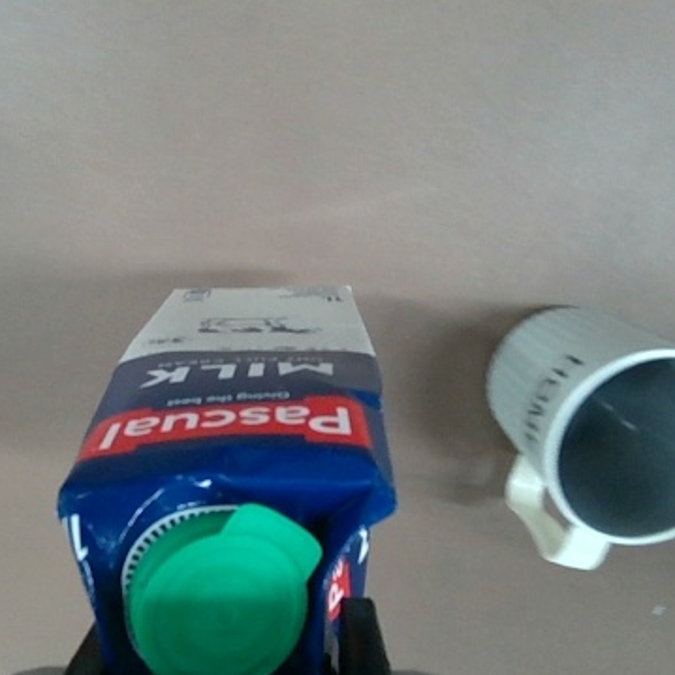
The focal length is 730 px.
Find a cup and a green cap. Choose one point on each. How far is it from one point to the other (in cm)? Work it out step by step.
Cup: at (668, 455), depth ≈ 31.6 cm
Green cap: at (217, 589), depth ≈ 12.0 cm
Difference across the image ≈ 17.9 cm
Depth difference = 31.6 − 12.0 = 19.6 cm
Distance = √(difference across the image² + depth difference²) = √(17.9² + 19.6²) = 26.5 cm
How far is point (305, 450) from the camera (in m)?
0.134
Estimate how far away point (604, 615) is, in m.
0.416
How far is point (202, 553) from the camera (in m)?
0.120
